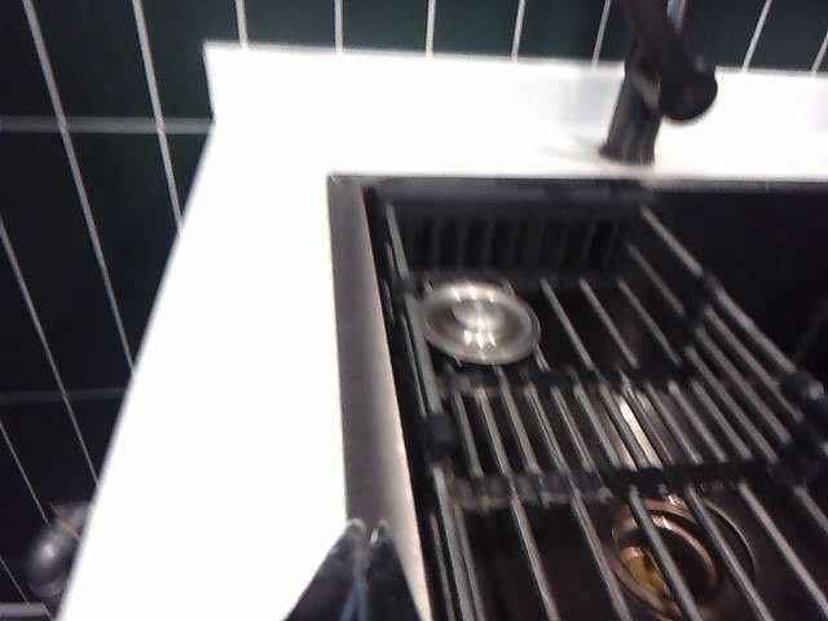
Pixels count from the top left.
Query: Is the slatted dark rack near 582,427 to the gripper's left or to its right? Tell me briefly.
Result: Right, I think.
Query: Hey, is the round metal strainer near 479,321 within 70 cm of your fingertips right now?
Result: yes
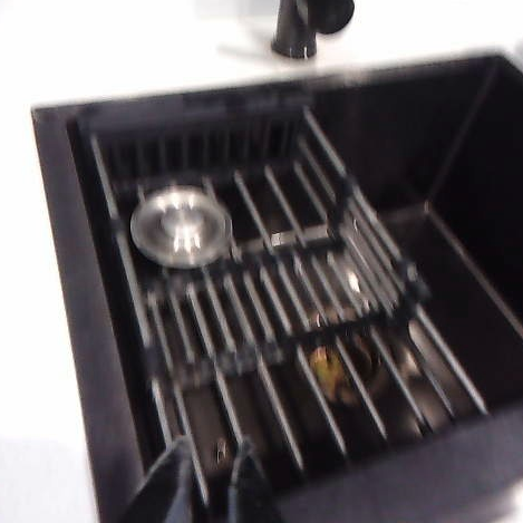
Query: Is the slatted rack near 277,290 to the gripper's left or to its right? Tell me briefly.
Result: Right, I think.
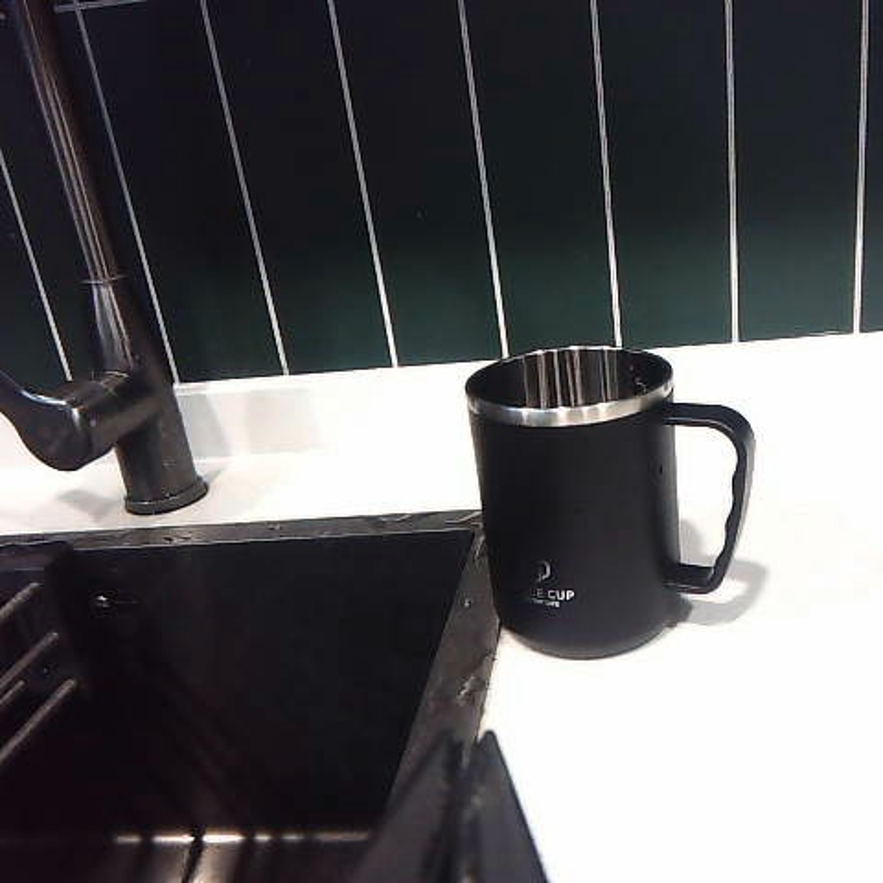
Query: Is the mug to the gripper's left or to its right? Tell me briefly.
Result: Right, I think.
